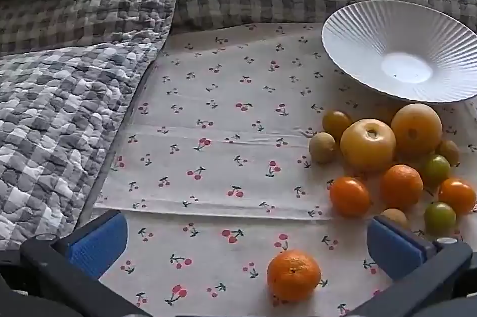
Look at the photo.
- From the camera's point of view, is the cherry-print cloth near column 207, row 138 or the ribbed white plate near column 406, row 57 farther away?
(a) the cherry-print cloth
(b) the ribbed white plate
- (b)
